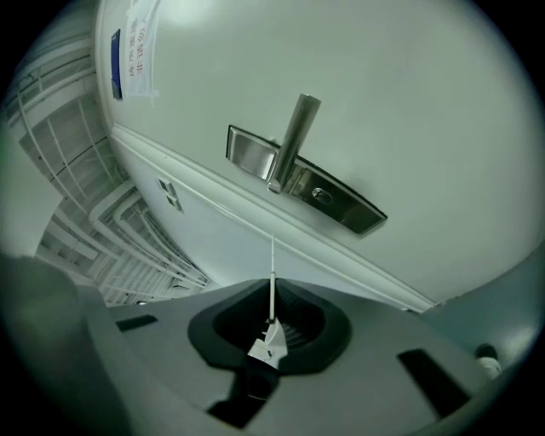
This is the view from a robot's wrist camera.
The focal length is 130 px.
**Question:** Assess if the spot at 185,273 is at a larger distance from the camera than the spot at 331,230.
**Answer:** yes

**Question:** Point to any lock plate. Not visible? Then just say "null".
**Answer:** 341,197

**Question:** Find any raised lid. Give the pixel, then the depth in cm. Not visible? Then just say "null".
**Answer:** null

**Question:** I'm trying to figure out if the spot at 322,169 or the spot at 224,230 is closer to the camera. Which?
**Answer:** the spot at 322,169

**Question:** Locate a handle with one point. Not visible? Then just say "null".
**Answer:** 294,140

